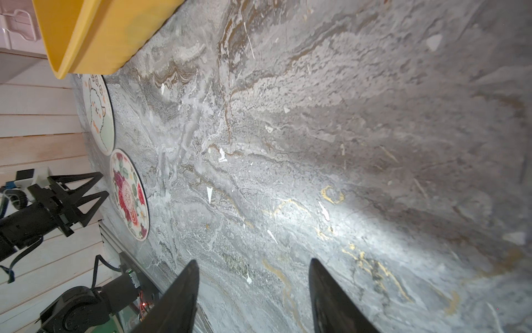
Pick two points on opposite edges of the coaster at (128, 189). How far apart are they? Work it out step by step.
Physical size ≈ 18.2 cm
Edge pixels: (117, 148), (139, 240)
Apparent size = √((139 - 117)² + (240 - 148)²) = 95 px
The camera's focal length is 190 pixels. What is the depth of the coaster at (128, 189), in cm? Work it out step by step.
Distance from the camera = focal length · physical size / apparent size = 190 · 18.2 / 95 = 36.4 cm
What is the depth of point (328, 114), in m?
0.116
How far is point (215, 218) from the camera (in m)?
0.213
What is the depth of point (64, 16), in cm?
26.5
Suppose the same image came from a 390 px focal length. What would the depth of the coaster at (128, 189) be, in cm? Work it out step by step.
Distance from the camera = focal length · physical size / apparent size = 390 · 18.2 / 95 = 74.7 cm
